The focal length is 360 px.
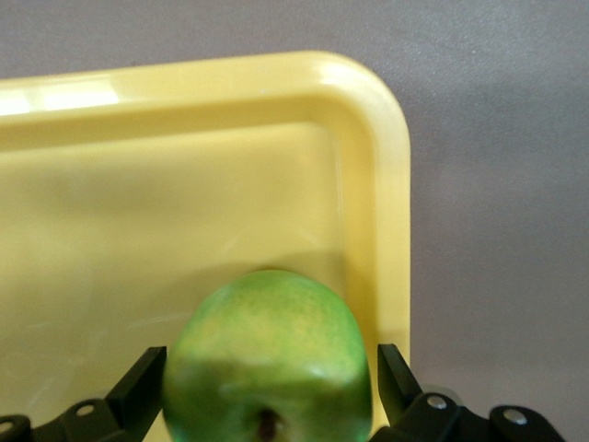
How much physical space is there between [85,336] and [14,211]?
6.9 centimetres

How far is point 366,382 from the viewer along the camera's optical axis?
0.123m

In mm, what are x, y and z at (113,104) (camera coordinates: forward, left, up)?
(125, 64, 42)

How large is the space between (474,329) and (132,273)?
6.95 inches

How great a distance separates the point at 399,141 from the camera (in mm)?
128

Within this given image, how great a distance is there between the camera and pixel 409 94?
0.504 feet

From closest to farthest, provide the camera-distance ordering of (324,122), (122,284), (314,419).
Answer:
(314,419) → (324,122) → (122,284)

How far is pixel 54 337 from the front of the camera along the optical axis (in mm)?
178

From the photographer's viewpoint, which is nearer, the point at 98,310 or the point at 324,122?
the point at 324,122

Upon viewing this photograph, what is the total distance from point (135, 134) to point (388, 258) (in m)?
0.115

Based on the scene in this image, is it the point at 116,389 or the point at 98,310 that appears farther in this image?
the point at 98,310

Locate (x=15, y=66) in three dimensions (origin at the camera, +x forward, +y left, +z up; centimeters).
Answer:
(14.7, 11.7, 6.5)

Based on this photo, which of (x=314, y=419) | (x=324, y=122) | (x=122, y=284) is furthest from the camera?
(x=122, y=284)

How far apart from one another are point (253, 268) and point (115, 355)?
0.087 meters

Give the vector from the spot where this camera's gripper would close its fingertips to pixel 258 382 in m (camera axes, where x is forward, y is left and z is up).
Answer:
(-0.055, 0.001, 0.011)

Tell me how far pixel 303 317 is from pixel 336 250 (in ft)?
0.172

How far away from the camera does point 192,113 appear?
0.435ft

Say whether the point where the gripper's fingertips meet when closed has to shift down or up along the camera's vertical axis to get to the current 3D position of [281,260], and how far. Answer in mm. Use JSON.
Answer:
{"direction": "up", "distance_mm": 42}

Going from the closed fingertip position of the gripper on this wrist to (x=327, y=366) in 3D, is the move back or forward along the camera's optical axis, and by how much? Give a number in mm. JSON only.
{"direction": "back", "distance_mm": 51}

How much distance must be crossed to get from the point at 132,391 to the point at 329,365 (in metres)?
0.066

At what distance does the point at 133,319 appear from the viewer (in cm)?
17.7

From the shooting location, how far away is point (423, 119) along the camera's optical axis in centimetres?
15.7

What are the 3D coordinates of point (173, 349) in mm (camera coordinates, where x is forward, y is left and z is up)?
(123, 43, -44)

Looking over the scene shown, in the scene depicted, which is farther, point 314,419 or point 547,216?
point 547,216

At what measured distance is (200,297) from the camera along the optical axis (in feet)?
0.571

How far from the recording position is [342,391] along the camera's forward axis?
114 mm

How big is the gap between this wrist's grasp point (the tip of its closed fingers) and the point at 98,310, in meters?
0.090
